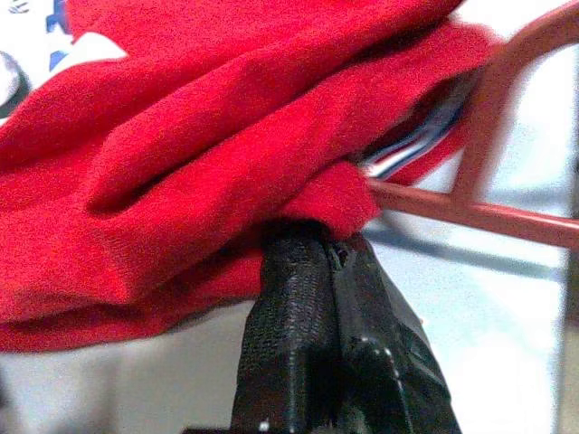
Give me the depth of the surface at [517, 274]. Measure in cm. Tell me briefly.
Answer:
Around 11.0 cm.
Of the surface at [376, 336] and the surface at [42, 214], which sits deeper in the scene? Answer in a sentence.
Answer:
The surface at [42, 214] is the farther one.
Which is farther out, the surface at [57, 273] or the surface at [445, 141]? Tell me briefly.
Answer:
Probably the surface at [445, 141].
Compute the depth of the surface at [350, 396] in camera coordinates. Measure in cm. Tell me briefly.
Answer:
Looks like 5.9 cm.
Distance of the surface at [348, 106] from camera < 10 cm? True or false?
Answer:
True
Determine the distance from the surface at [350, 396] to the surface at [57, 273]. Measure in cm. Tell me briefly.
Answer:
Close to 6.6 cm.
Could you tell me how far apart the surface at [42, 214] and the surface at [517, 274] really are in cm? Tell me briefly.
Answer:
Somewhere around 13.4 cm.
